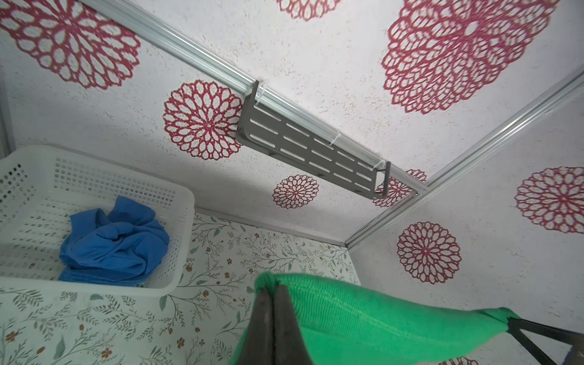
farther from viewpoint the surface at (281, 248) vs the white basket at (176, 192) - The surface at (281, 248).
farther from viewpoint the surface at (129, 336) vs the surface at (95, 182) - The surface at (95, 182).
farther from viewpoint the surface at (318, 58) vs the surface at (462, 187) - The surface at (462, 187).
